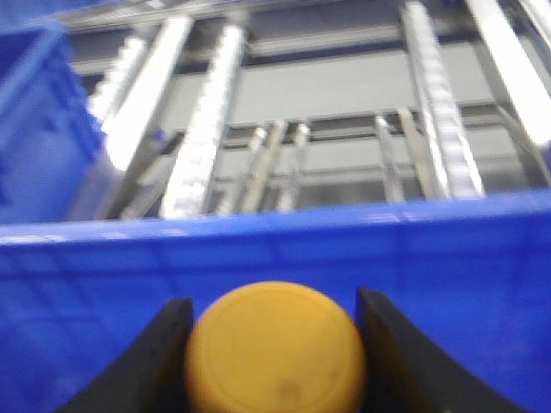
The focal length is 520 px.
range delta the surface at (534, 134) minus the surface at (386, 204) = 24.5 cm
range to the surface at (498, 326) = 33.9 cm
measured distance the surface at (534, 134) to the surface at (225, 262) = 37.6 cm
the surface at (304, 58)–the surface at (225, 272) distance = 65.4 cm
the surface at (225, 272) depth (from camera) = 31.4 cm
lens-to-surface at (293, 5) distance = 87.7 cm
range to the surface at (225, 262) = 30.7 cm
